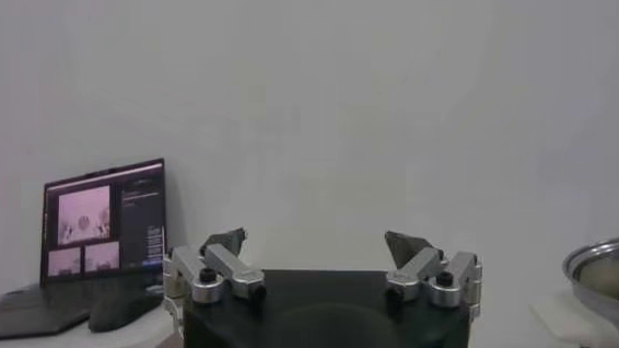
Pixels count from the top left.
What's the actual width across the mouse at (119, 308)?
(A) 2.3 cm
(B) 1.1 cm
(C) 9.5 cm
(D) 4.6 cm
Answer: D
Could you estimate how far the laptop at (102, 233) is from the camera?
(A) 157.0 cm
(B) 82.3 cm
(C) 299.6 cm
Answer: B
